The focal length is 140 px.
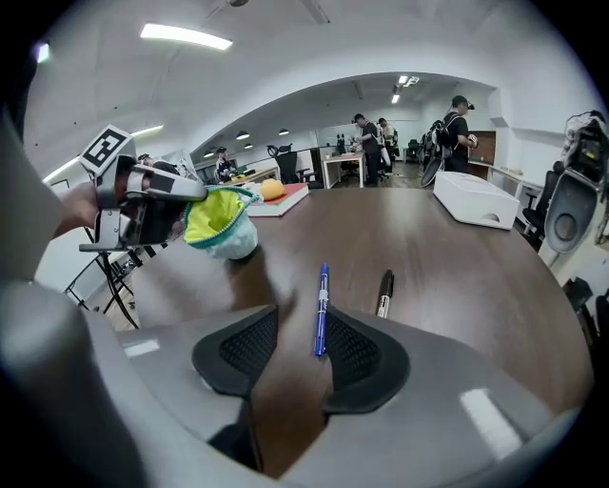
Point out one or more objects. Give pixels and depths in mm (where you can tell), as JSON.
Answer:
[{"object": "black pen", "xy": [384, 294], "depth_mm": 170}, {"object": "blue pen", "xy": [322, 310]}]

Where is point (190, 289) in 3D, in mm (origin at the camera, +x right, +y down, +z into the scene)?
(-246, 112, 256)

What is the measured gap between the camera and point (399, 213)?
14.11 inches

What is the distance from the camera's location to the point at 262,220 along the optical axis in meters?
0.49

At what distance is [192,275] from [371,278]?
1.283 ft

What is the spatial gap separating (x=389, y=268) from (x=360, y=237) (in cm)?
10.2

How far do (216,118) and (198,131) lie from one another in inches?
38.80

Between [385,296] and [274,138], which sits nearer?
[385,296]

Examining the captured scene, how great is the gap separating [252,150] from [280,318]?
565.1 cm

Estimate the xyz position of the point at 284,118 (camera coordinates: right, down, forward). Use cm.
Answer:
(-62.4, -400.0, 395.9)

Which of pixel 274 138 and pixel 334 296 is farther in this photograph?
pixel 274 138

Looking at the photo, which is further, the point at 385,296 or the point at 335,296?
the point at 335,296

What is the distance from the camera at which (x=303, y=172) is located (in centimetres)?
231.1

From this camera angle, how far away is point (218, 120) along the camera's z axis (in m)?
2.82

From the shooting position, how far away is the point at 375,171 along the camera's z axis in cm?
288.5

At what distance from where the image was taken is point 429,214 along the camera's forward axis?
321 mm

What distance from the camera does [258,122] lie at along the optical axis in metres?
3.93

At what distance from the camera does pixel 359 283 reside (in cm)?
20.4
